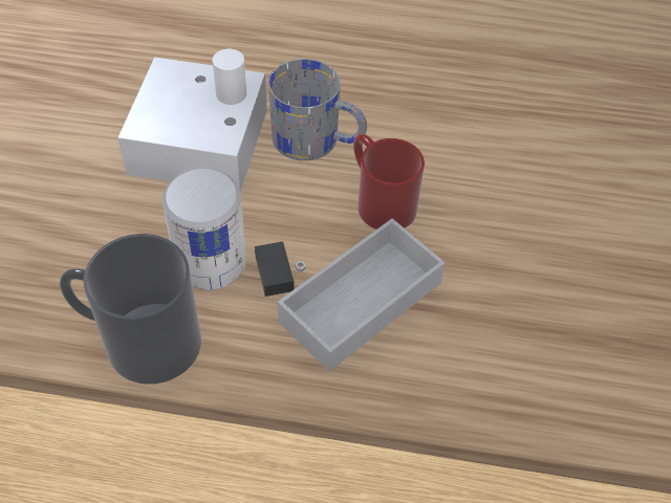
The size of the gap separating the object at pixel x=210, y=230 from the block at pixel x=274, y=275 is 1.0 cm.
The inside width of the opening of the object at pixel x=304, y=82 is 7.5 cm.
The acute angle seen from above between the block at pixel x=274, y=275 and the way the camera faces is 16°.
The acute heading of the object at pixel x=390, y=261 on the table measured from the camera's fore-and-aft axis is 45°.
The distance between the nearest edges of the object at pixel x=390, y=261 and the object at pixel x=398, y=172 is 1.1 cm.
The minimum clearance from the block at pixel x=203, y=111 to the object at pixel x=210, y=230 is 6.3 cm.
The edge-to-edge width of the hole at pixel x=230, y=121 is 1.3 cm.
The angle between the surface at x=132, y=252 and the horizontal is 90°.
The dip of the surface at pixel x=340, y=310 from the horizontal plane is 0°.
